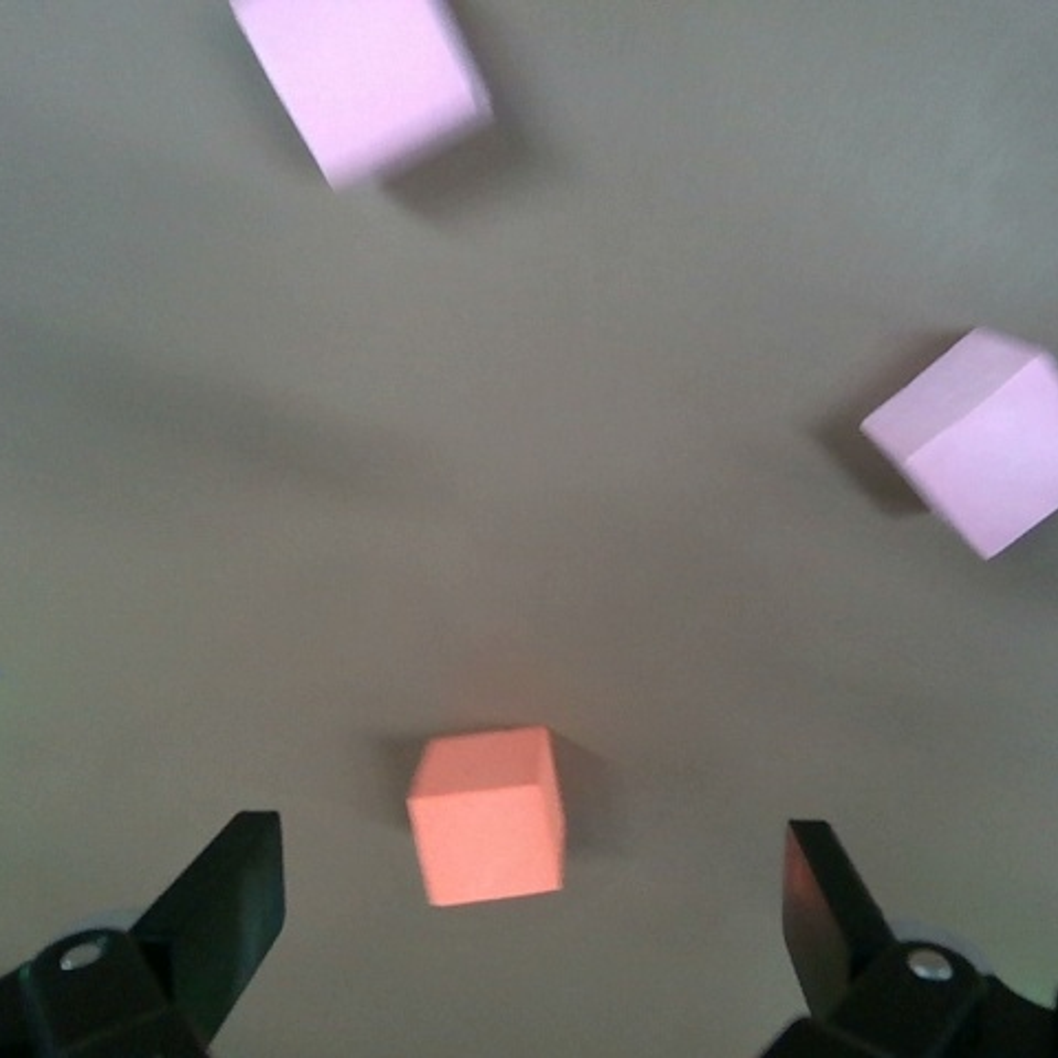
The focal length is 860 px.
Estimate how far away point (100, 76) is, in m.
0.337
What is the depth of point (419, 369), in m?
0.381
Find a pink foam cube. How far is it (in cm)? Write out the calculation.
Pixel: (990, 435)
Edge pixels: (933, 365), (1055, 511)
Span in the image = √((1055 - 933)² + (511 - 365)²) = 190 px
Actual span ≈ 8.1 cm
Distance = focal length · actual span / span in the image = 860 · 8.1 / 190 = 36.7 cm
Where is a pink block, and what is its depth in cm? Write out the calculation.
Pixel: (486, 803)
Edge pixels: (476, 735), (497, 897)
Span in the image = √((497 - 476)² + (897 - 735)²) = 163 px
Actual span ≈ 7.9 cm
Distance = focal length · actual span / span in the image = 860 · 7.9 / 163 = 41.7 cm
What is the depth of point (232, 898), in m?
0.129
